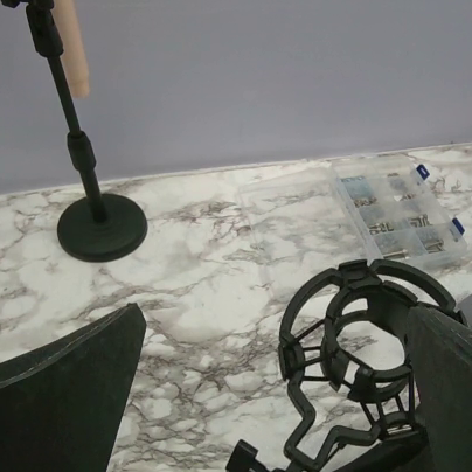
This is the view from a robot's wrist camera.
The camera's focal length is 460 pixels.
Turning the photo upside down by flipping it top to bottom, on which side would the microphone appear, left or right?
left
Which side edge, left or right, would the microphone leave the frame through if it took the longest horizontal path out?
right
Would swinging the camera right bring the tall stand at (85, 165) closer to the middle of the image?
no
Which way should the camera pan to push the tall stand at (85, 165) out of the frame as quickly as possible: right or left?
right
